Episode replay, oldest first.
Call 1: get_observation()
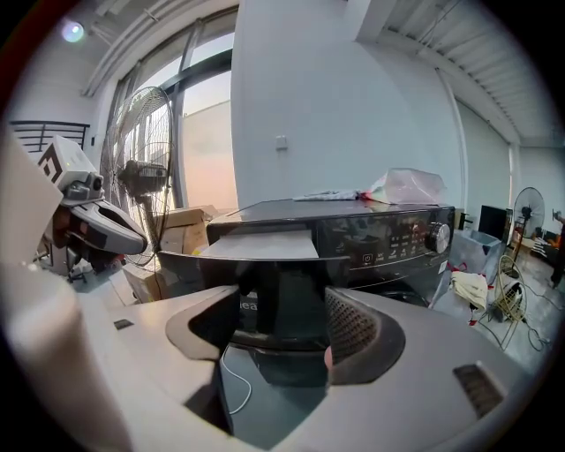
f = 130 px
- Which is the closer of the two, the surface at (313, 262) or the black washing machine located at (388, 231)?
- The surface at (313, 262)
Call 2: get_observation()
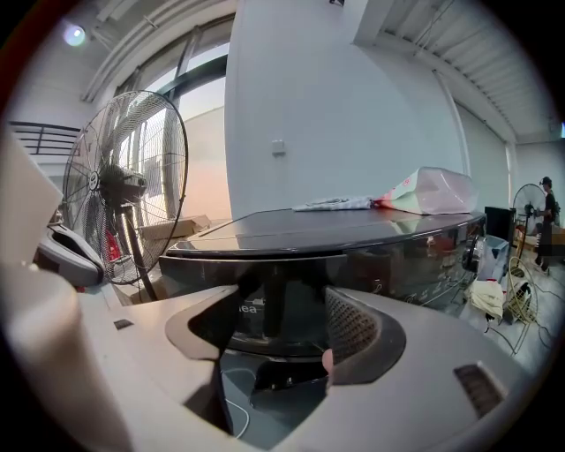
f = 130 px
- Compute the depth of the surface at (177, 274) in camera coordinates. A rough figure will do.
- 11 cm
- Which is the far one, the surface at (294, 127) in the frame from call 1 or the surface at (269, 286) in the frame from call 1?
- The surface at (294, 127) in the frame from call 1
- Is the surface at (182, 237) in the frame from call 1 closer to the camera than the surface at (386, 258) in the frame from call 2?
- No
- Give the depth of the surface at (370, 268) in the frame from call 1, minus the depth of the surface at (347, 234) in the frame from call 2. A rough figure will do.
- 9 cm
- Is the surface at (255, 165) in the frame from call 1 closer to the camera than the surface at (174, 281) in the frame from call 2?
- No
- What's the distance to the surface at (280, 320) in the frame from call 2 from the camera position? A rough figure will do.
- 11 cm
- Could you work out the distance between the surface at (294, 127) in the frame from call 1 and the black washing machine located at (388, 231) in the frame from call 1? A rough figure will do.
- 96 cm
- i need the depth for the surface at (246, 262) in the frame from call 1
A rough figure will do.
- 10 cm
